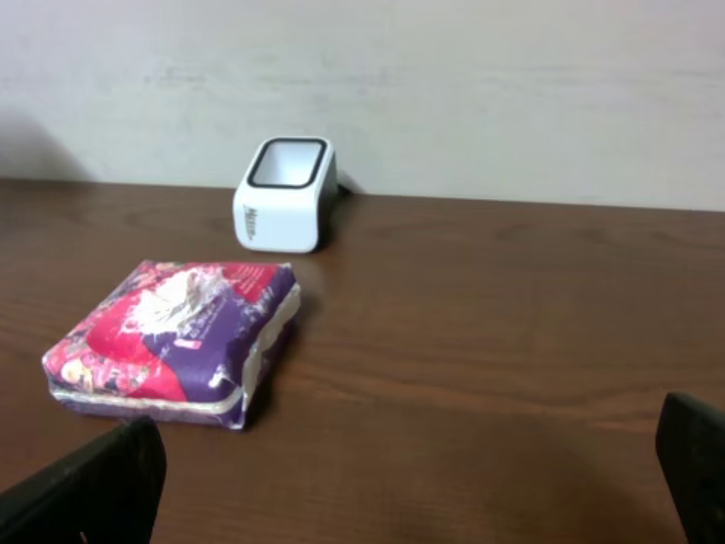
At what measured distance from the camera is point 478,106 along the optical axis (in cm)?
53.2

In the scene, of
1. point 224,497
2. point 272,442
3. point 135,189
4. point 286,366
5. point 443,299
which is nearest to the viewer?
point 224,497

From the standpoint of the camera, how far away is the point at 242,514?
0.866ft

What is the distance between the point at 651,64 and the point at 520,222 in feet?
0.66

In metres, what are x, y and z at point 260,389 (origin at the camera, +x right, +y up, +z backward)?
(-0.069, -0.080, -0.343)

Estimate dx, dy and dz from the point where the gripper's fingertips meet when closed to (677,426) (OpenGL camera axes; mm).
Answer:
(51, 6, 9)

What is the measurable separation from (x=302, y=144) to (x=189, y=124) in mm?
195

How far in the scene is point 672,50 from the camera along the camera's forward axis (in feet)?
1.50

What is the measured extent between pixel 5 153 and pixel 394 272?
2.084ft

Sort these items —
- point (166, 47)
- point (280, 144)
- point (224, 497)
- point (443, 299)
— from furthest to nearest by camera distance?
point (166, 47) → point (280, 144) → point (443, 299) → point (224, 497)

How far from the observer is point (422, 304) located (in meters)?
0.41

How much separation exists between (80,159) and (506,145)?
1.909 feet

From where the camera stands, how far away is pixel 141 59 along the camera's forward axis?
608 mm

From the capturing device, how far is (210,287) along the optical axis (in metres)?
0.34

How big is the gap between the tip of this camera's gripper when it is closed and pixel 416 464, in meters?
0.20

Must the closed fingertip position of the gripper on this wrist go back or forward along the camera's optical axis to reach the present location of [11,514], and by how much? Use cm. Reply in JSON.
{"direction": "back", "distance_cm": 3.0}

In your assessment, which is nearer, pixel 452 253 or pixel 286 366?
pixel 286 366

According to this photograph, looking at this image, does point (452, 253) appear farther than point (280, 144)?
No

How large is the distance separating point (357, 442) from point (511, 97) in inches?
15.79

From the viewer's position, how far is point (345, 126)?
584mm

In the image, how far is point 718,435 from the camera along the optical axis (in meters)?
0.07

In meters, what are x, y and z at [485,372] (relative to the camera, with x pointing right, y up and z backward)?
(0.087, -0.070, -0.339)

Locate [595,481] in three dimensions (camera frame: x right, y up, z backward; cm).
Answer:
(12.9, -11.5, -26.0)

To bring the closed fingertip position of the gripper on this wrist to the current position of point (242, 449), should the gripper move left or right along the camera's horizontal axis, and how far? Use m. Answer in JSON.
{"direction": "left", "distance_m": 0.078}

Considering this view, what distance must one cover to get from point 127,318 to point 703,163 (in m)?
0.57

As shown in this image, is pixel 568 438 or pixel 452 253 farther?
pixel 452 253

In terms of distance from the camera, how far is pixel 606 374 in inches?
12.89
